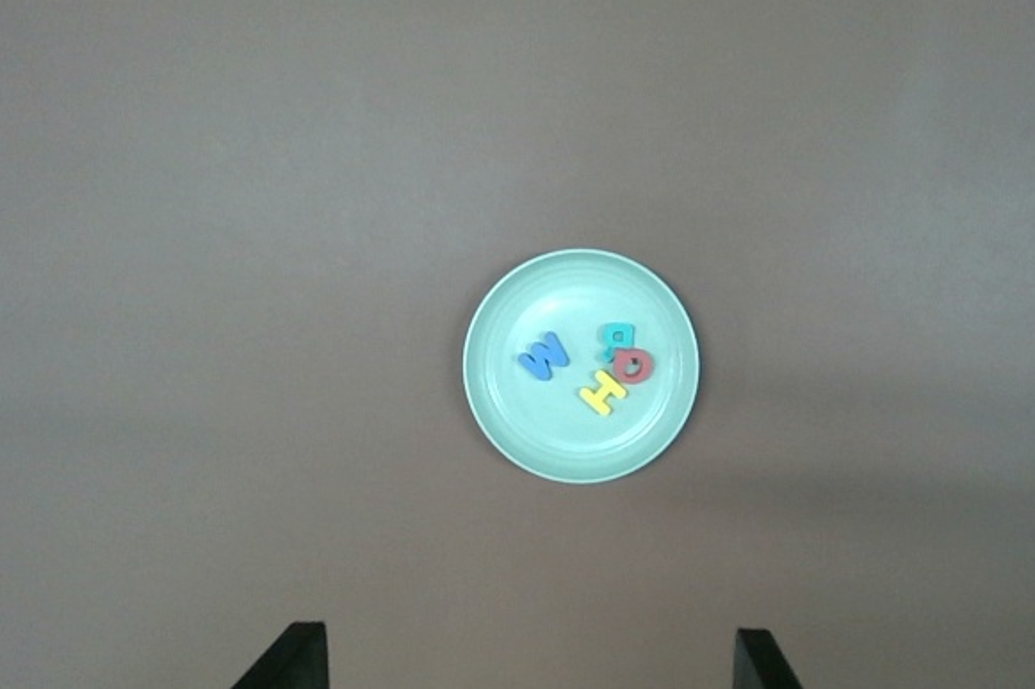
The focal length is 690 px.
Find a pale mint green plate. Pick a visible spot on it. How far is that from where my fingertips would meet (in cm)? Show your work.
Where the fingertips would meet: pixel (532, 663), depth ~ 16.4 cm
Pale mint green plate: pixel (567, 292), depth ~ 59.6 cm
Forward = object depth - fingertip depth = 59.6 - 16.4 = 43.2 cm
Right of the fingertips ~ 0.3 cm
Down from the fingertips ~ -15.7 cm
Straight-line distance = sqrt(forward**2 + right**2 + down**2) = sqrt(43.2**2 + 0.3**2 + (-15.7)**2) = 46.0 cm
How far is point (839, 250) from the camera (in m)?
0.587
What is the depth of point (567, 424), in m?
0.615
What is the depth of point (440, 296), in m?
0.603
